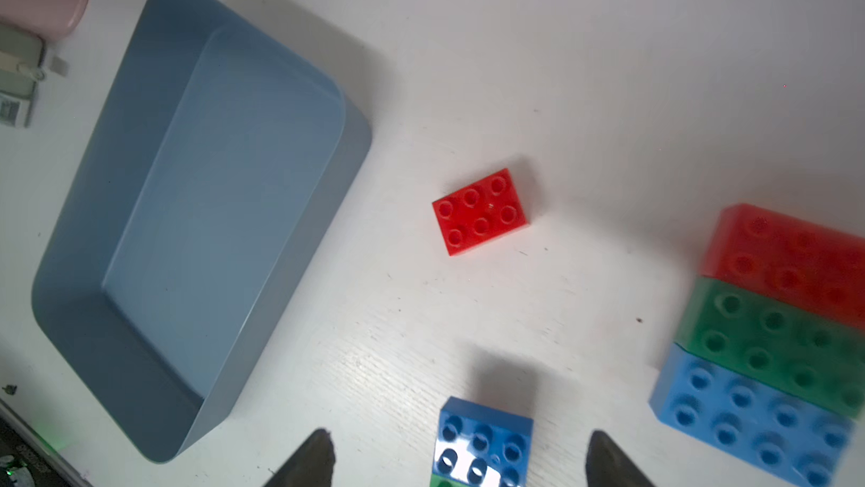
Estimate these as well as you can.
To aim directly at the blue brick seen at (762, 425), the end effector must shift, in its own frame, down.
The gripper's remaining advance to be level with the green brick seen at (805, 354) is 1.9 inches.
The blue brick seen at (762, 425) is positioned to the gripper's right.
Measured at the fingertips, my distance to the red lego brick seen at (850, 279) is 6.6 inches.
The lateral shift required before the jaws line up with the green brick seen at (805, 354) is 5.5 inches to the right.
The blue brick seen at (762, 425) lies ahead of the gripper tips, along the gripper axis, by 1.5 inches.
